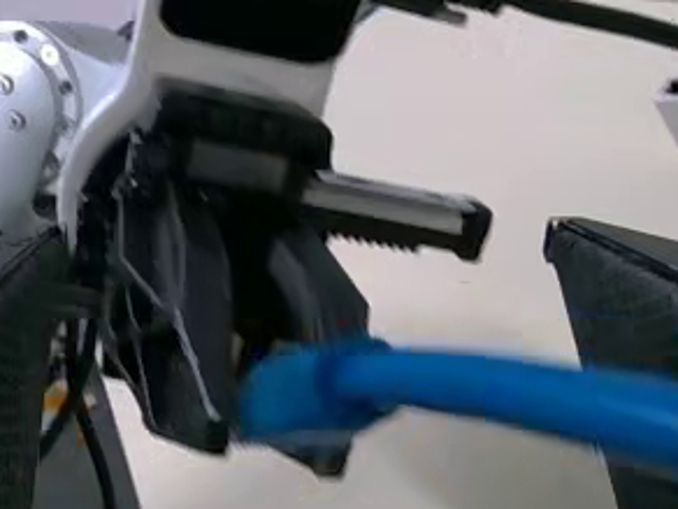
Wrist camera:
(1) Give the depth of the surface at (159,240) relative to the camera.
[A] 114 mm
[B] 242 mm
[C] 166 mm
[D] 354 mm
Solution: [C] 166 mm
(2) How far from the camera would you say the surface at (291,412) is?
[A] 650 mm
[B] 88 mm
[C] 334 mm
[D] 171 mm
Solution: [B] 88 mm
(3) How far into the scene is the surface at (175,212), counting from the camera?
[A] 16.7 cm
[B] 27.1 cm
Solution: [A] 16.7 cm
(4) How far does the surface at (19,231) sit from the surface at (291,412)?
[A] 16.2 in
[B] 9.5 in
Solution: [B] 9.5 in
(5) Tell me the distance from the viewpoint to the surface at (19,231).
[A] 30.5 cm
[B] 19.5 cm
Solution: [A] 30.5 cm
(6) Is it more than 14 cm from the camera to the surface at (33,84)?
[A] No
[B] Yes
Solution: [B] Yes
